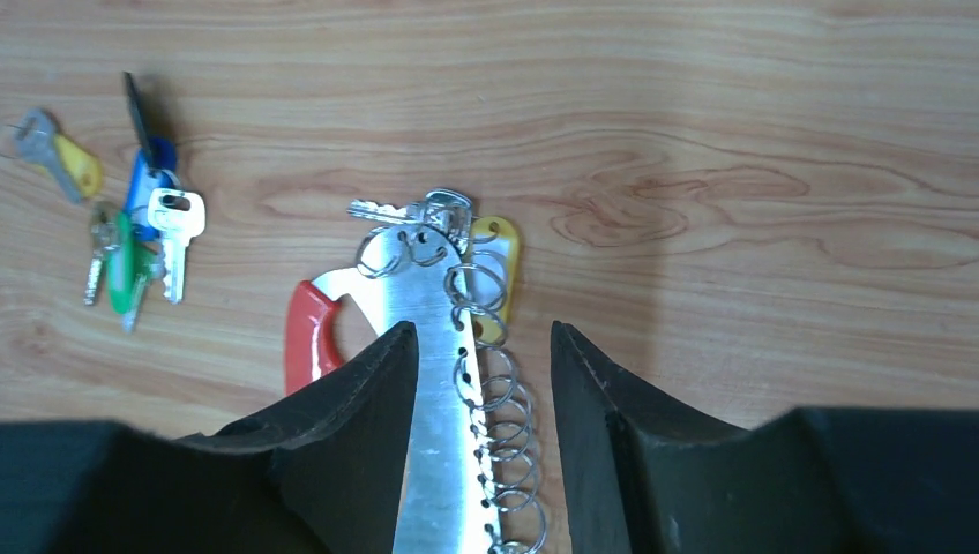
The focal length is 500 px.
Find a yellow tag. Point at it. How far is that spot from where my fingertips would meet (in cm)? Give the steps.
Where the fingertips would meet: at (464, 334), depth ≈ 14.9 cm
Yellow tag: at (83, 166), depth ≈ 23.8 cm
Ahead = object depth - fingertip depth = 23.8 - 14.9 = 8.9 cm
Right of the fingertips ≈ -18.8 cm
Down from the fingertips ≈ -7.0 cm
Distance = √(ahead² + right² + down²) = √(8.9² + (-18.8)² + (-7.0)²) = 21.9 cm
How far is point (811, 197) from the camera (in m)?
0.16
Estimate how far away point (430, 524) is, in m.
0.20
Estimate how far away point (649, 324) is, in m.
0.17
